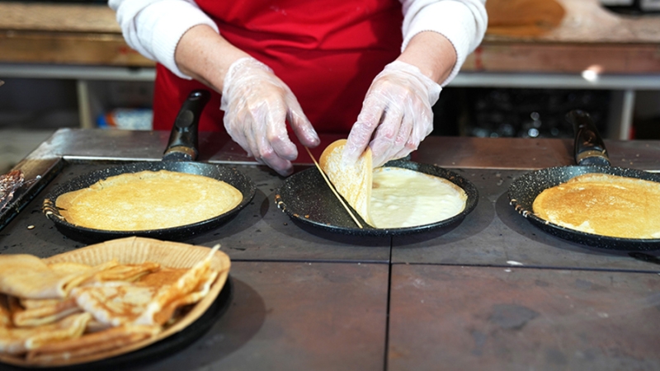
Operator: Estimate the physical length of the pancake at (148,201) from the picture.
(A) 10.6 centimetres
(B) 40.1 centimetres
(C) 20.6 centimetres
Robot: (C)
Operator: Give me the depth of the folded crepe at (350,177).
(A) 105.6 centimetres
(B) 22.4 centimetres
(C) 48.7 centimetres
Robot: (A)
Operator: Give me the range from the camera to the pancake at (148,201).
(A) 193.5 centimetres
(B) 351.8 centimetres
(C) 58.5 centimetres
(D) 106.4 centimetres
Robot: (D)
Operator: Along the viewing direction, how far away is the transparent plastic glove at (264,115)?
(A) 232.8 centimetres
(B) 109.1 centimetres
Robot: (B)
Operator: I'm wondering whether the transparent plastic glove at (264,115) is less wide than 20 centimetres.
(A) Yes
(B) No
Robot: (A)
